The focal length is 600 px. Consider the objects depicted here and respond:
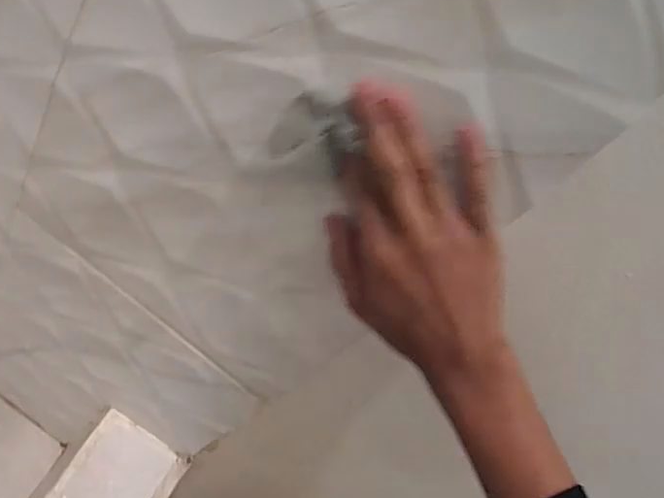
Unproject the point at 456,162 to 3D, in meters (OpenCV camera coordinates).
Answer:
(0.072, -0.050, 0.335)

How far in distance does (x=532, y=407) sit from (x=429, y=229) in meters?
0.12

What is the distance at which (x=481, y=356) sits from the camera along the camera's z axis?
34.1cm

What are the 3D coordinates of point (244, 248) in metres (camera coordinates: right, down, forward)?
(-0.066, 0.000, 0.446)

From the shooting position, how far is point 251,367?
52.2cm

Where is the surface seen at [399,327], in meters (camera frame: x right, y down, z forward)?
(0.041, 0.045, 0.356)

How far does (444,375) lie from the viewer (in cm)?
34.6

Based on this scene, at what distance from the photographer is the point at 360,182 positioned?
13.63 inches

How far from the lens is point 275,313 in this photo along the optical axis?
1.562 feet

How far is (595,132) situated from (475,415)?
175 mm

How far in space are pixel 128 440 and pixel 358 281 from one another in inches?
15.98

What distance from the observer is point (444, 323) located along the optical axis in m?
0.34

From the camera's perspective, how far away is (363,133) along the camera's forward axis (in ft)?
1.10

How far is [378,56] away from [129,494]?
20.38 inches

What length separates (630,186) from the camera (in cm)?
32.5

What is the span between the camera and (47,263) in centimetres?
52.6
